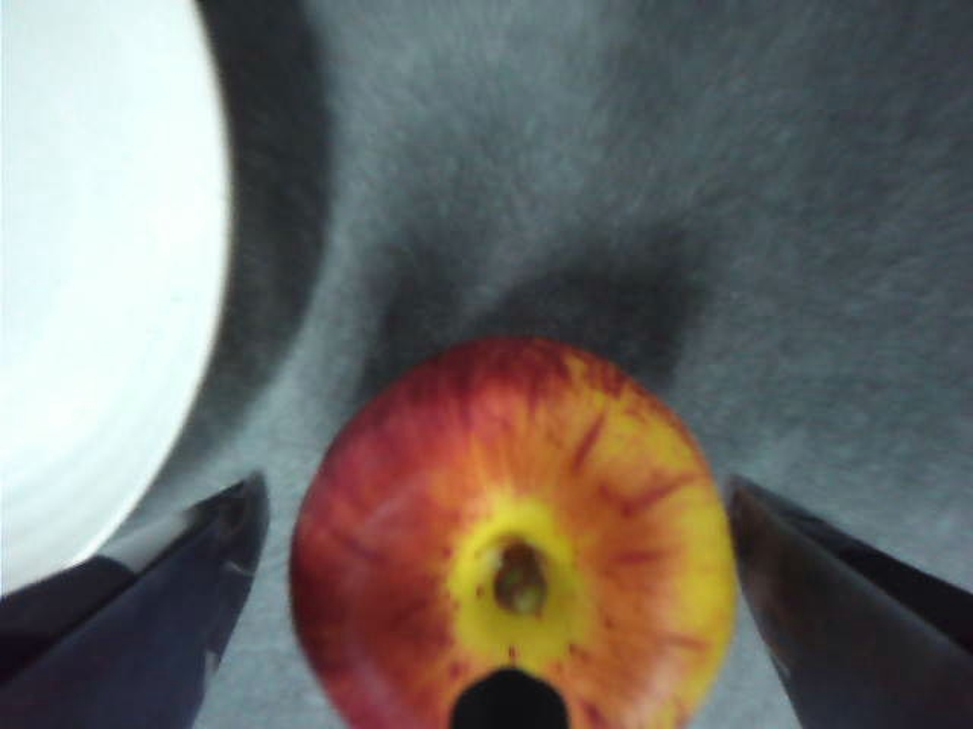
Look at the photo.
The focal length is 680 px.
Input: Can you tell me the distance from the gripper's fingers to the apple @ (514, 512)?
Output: My estimate: 3.8 cm.
